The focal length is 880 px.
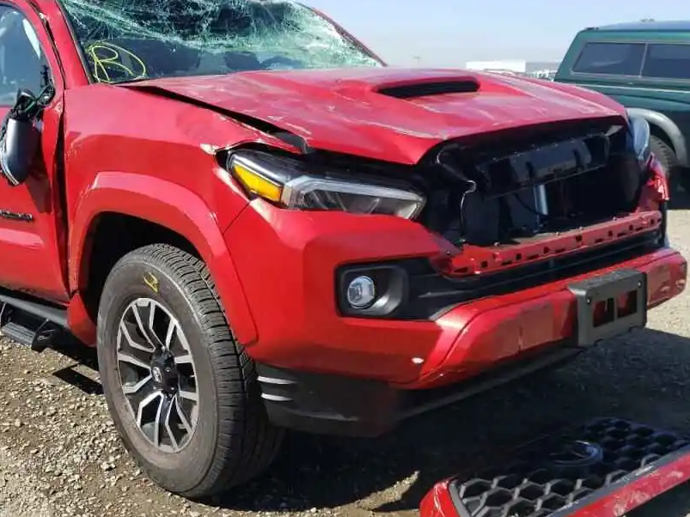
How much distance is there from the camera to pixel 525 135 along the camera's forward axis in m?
2.95

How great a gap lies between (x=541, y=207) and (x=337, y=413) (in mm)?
1114

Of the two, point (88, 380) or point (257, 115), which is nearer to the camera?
point (257, 115)

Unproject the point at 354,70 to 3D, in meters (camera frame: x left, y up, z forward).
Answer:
(-0.04, 0.76, 3.58)

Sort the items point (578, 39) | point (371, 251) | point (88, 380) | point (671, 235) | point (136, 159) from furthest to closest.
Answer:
point (578, 39), point (671, 235), point (88, 380), point (136, 159), point (371, 251)

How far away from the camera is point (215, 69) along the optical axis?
3.83m

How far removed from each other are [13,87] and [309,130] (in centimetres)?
191

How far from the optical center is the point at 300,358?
2.57 metres

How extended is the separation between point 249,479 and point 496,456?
34.3 inches

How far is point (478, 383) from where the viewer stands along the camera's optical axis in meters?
2.85

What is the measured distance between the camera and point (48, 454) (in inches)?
136

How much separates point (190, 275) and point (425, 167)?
82 cm

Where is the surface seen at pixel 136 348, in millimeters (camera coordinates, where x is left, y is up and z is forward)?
(748, -322, 3109)

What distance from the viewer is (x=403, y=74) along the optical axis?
3373 millimetres

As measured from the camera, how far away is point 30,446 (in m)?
3.54

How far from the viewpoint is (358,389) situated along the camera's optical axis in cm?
264

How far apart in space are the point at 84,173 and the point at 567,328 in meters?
1.80

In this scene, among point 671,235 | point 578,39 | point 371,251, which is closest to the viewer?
point 371,251

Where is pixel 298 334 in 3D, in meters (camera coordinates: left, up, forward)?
(0.13, -0.22, 2.52)

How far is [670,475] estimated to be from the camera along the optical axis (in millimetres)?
2978

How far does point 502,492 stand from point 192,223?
131cm

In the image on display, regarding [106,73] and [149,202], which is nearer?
[149,202]

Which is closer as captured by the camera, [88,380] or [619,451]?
[619,451]
